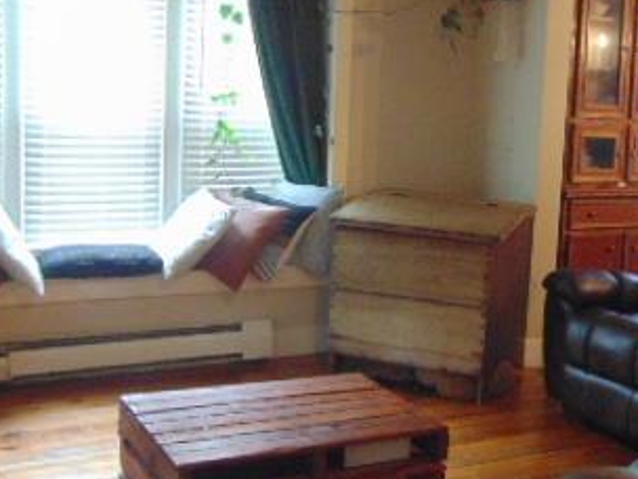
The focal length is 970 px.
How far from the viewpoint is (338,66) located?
482 centimetres

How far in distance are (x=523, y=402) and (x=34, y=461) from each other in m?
2.04

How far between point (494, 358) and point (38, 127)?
2311mm

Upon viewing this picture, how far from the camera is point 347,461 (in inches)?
107

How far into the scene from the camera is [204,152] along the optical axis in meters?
4.93

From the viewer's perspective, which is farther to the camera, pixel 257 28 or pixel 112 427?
pixel 257 28

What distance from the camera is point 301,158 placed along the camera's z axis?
494cm

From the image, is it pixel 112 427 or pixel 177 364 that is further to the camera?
pixel 177 364

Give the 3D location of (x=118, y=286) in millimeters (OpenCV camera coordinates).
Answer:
(-886, 209, 4494)

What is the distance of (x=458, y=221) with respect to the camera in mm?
4331

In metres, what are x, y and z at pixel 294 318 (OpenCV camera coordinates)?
(-0.11, 0.39, 4.93)

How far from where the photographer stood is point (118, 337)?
4.57 meters

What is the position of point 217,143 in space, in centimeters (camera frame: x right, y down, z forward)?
(-50, -48, 495)

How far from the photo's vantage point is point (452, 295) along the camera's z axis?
429 centimetres

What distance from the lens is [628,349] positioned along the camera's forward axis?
3646mm

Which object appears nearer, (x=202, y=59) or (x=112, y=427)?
(x=112, y=427)

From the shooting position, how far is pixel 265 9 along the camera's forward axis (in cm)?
477

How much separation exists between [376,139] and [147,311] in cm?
140

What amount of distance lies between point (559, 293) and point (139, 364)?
1942 millimetres

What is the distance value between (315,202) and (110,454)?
1.63 metres

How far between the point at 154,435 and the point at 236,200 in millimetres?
2328
